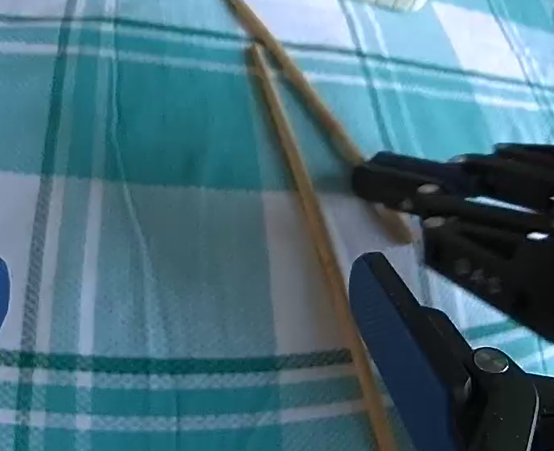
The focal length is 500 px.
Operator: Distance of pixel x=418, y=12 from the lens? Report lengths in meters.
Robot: Seen from the camera, pixel x=418, y=12 lies at a depth of 0.347 m.
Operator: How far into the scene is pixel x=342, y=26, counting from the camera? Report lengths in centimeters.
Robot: The distance from the camera to pixel x=342, y=26 is 30.5 cm.
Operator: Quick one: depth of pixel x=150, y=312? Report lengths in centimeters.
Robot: Seen from the camera, pixel x=150, y=312 lies at a depth of 19.0 cm.
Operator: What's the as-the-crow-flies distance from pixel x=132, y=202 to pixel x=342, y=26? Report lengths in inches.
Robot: The distance of pixel x=132, y=202 from pixel x=342, y=26 is about 7.4 in.
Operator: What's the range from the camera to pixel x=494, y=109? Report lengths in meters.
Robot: The estimated depth of pixel x=494, y=109 from the camera is 0.327 m.
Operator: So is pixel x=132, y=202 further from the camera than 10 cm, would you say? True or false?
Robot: True
